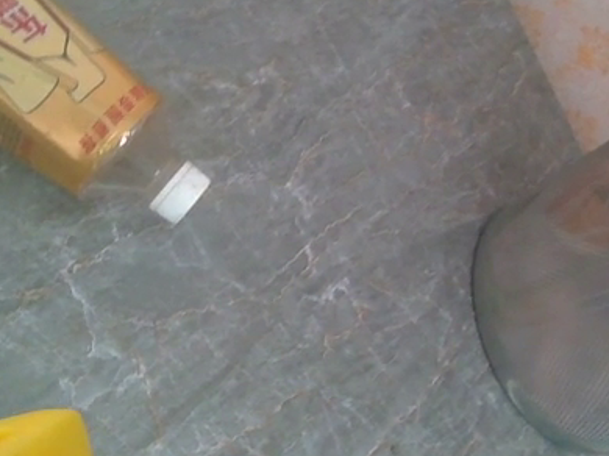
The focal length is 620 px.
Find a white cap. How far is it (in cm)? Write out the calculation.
Pixel: (186, 186)
Endpoints: (161, 216), (199, 170)
Size in the image = sqrt((199 - 161)^2 + (216 - 170)^2) = 60 px
True size ≈ 2.9 cm
Distance from the camera = focal length * true size / size in the image = 620 * 2.9 / 60 = 30.0 cm
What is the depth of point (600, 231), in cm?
39.6
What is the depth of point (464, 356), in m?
0.431
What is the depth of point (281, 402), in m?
0.339
